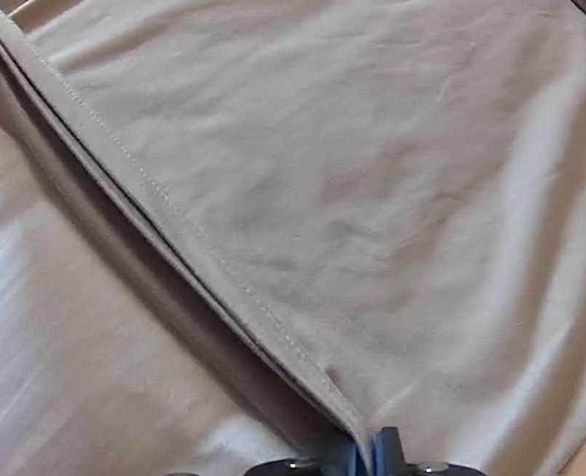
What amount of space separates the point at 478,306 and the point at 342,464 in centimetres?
11.6

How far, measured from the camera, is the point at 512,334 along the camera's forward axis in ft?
0.64

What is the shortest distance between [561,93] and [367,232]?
14.6cm

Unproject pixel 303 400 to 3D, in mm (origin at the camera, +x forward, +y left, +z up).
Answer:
(167, -3, -51)

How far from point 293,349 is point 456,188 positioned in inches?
4.01

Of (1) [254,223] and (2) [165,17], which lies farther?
(2) [165,17]

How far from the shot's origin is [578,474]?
0.568 feet

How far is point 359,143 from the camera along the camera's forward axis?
222 mm

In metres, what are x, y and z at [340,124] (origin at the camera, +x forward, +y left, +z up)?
(0.225, -0.019, 0.048)

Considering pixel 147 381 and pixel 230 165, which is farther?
pixel 230 165

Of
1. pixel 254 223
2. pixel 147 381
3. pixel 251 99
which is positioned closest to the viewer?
pixel 147 381

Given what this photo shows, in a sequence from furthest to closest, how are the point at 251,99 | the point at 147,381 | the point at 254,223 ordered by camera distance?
the point at 251,99 → the point at 254,223 → the point at 147,381

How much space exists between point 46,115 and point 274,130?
95 millimetres

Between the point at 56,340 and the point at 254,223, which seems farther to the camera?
the point at 254,223

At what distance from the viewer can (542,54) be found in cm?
26.7

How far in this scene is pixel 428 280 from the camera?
20.0 cm

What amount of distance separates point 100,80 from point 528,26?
227mm

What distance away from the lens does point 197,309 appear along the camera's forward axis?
0.591ft

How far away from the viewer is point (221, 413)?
0.562 feet

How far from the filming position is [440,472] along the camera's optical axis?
0.09 meters

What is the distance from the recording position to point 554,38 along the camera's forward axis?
27.6 centimetres

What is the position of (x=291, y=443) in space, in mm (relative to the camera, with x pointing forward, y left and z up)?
(164, 1, -65)

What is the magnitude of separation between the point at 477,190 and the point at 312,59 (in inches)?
3.68
